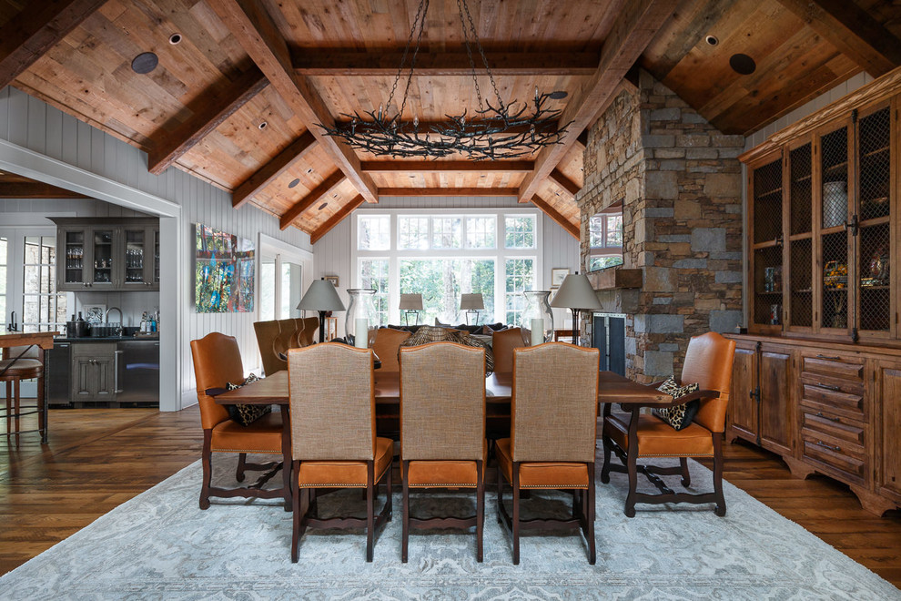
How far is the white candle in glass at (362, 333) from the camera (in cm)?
257.4
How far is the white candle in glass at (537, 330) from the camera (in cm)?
265.4
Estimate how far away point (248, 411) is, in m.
2.65
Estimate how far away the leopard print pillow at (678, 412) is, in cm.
251.8
